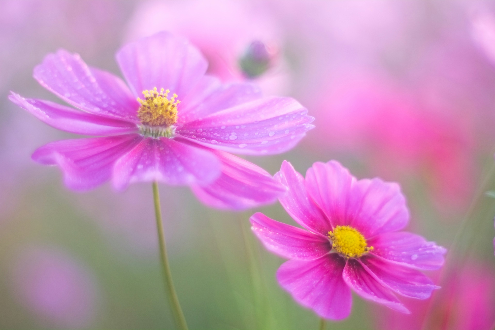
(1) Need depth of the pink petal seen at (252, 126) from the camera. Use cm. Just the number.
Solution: 18.7
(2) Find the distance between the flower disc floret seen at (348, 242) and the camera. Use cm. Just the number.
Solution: 17.7
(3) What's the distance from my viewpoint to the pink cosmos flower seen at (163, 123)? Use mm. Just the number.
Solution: 197
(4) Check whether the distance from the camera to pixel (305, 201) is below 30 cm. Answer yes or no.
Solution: yes
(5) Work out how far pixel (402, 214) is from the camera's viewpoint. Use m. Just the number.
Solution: 0.181
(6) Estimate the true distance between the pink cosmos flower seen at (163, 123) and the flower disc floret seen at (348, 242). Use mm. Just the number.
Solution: 66
